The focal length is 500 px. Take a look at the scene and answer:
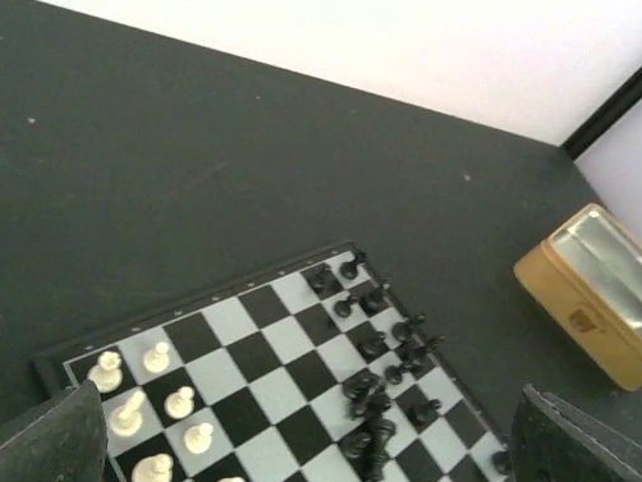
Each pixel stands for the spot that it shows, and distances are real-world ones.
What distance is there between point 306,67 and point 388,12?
0.13 metres

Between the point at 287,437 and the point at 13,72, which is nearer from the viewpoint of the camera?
the point at 287,437

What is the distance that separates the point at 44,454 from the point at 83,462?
0.049 ft

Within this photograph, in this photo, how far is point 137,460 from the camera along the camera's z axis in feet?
0.91

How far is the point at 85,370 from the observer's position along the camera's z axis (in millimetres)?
296

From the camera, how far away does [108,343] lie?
0.32m

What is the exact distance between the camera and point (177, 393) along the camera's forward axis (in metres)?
0.30

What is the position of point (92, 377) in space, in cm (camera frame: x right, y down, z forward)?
(-13.4, 8.1, 28.9)

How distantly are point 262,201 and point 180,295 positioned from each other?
0.14 m

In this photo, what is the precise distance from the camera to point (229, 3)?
608mm

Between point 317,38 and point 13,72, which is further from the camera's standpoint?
point 317,38

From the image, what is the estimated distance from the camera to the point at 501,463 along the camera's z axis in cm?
37.9

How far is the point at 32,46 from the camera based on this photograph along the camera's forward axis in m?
0.48

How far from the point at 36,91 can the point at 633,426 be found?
2.176 ft

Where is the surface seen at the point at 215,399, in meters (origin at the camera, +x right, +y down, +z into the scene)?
(-0.068, 0.102, 0.319)

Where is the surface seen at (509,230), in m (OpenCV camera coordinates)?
(0.240, -0.013, 0.643)

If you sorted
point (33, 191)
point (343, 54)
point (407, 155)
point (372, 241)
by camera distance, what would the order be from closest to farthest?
point (33, 191), point (372, 241), point (407, 155), point (343, 54)

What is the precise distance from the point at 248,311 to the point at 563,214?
55.9 cm

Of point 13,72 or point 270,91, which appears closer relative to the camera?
point 13,72

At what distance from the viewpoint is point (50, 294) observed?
33.1 centimetres

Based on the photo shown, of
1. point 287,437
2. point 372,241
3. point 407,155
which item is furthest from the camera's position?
point 407,155

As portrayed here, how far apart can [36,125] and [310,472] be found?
13.95 inches

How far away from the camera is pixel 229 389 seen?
328mm
